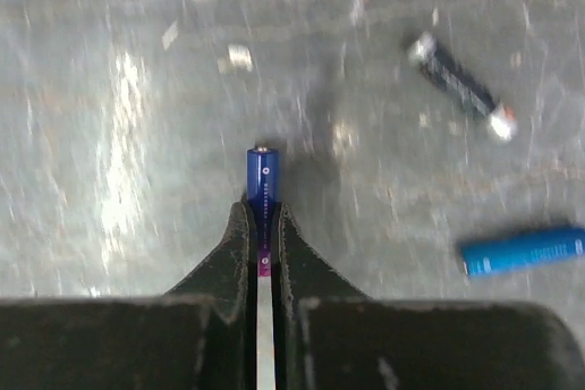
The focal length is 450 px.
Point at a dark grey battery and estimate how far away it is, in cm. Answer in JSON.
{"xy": [460, 90], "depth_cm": 13.6}
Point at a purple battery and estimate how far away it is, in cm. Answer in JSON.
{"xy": [263, 179], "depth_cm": 14.1}
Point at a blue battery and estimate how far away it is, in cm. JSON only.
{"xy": [525, 249], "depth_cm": 14.8}
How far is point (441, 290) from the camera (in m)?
0.162
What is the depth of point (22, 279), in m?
0.163
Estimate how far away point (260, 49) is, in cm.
14.2
